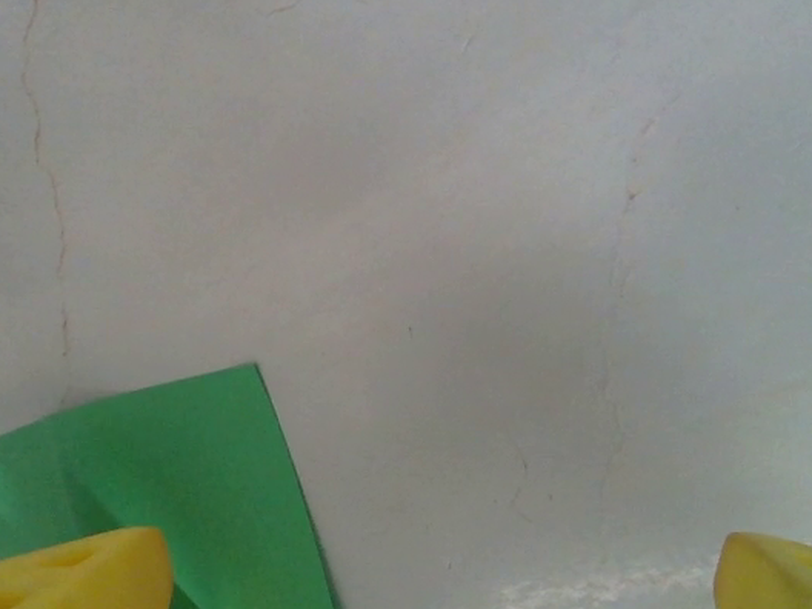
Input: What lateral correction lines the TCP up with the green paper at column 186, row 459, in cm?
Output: Left: 8.0 cm.
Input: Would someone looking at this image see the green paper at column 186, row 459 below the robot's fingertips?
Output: No.
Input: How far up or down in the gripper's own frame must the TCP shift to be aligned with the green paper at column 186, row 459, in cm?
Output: Down: 4.4 cm.
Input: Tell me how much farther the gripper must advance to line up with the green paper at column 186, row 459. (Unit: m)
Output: 0.083 m.
